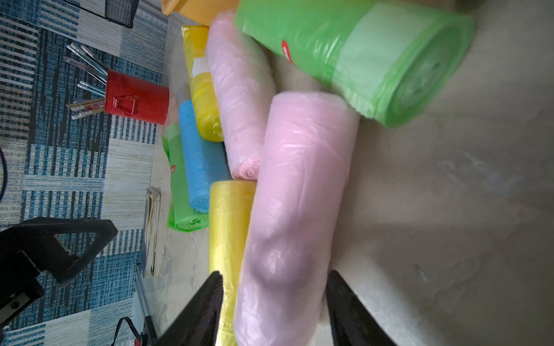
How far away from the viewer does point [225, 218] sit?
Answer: Roughly 151 mm
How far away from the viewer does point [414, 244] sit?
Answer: Roughly 96 mm
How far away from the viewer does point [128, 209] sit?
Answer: Roughly 602 mm
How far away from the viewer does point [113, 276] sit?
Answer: Roughly 597 mm
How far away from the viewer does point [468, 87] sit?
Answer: Roughly 85 mm
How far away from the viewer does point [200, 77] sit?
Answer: Roughly 206 mm
